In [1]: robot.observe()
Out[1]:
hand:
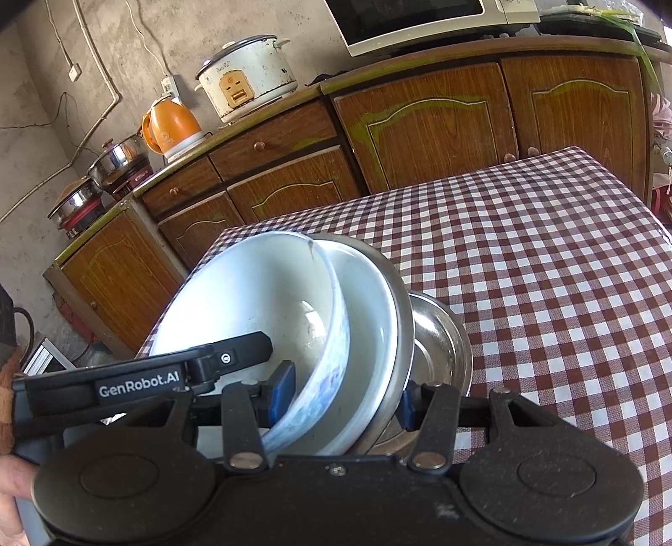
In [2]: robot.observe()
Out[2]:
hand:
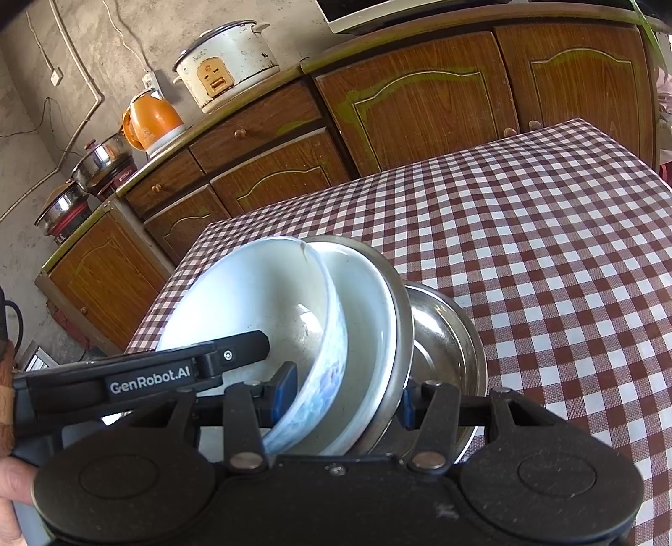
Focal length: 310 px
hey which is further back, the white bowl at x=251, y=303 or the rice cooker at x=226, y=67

rice cooker

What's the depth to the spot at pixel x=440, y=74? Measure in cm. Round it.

43

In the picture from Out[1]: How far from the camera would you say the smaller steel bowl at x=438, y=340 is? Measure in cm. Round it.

28

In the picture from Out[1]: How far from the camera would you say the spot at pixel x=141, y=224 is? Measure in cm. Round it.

95

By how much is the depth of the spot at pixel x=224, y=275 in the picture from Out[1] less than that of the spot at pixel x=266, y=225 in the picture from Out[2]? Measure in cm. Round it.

38

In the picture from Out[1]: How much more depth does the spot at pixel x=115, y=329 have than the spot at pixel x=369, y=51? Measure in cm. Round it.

50

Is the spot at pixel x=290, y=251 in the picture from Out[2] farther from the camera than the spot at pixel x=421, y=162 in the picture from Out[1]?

no

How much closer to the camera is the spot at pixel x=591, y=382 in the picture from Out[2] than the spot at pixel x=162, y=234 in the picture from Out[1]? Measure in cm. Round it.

86

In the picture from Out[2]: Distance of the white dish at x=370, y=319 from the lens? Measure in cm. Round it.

13

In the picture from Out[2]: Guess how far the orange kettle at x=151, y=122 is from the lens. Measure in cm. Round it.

75

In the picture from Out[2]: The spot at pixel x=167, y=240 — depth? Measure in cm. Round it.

94

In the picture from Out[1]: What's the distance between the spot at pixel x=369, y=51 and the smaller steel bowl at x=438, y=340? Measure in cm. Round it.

65

